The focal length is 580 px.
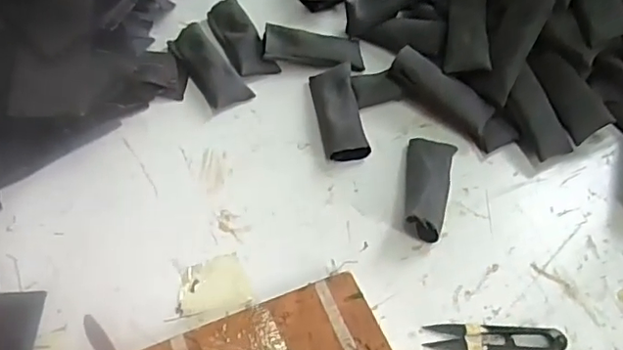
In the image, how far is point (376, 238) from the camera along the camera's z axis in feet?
1.536

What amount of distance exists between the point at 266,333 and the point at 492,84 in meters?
0.308

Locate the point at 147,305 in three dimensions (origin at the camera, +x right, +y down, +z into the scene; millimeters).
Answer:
(-119, 95, 419)

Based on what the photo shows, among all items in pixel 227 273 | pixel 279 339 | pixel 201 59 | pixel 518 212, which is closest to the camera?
pixel 279 339

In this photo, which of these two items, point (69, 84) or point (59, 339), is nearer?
point (59, 339)

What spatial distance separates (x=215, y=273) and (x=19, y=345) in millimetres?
139

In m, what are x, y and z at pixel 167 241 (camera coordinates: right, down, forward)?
(-0.114, 0.053, 0.455)

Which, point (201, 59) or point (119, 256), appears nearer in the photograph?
point (119, 256)

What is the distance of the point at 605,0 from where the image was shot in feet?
1.699

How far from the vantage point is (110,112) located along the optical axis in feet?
1.638

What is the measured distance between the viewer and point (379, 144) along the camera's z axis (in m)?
0.525

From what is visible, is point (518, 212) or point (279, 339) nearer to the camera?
point (279, 339)

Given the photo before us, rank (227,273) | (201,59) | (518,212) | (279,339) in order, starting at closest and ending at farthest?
(279,339)
(227,273)
(518,212)
(201,59)

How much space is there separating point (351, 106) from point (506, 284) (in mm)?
209

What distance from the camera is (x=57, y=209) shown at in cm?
46.3

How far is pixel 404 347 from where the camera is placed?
1.366ft

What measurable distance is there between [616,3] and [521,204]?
20.6 cm

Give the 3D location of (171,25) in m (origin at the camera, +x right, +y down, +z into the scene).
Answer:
(-0.145, -0.156, 0.601)

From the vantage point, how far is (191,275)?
43.6 centimetres

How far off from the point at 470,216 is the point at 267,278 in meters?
0.179

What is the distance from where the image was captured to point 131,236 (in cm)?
45.6

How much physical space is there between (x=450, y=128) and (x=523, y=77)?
0.262 feet

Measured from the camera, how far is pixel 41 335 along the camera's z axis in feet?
1.312
